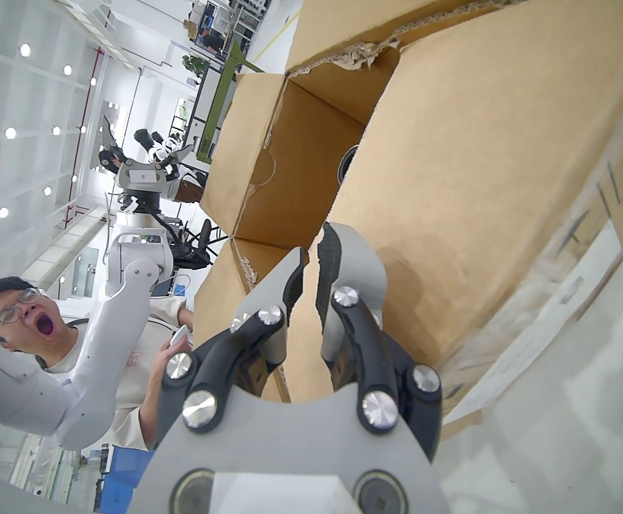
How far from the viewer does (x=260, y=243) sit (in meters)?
0.369

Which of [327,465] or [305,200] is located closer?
[327,465]

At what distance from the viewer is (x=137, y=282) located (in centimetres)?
37.6

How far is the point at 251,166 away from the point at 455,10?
0.266m

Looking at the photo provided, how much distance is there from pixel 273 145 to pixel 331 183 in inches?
4.21

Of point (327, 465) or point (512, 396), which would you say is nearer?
point (327, 465)

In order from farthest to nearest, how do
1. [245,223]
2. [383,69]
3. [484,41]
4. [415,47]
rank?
[245,223]
[383,69]
[415,47]
[484,41]

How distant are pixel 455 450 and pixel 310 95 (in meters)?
0.409

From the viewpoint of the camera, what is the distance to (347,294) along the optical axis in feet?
0.278

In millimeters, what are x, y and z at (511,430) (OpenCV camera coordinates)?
(152, 132, 177)

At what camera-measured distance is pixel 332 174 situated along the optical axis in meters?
0.361

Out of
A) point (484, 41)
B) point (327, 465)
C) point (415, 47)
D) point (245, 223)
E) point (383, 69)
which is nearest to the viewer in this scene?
point (327, 465)

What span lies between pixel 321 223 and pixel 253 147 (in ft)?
0.512

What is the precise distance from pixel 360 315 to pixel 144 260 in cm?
41.9

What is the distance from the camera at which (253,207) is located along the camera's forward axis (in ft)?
1.108

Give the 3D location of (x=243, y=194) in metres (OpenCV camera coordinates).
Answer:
(-0.099, -0.087, 0.328)

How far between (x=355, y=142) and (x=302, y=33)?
0.155 meters

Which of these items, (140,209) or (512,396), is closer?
(512,396)

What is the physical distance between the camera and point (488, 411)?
0.633ft

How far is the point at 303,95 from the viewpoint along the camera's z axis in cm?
29.0

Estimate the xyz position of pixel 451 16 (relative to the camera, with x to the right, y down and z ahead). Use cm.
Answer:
(6.5, -11.1, 9.9)

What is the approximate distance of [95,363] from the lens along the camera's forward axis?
1.241 feet

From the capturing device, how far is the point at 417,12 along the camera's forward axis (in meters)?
0.108
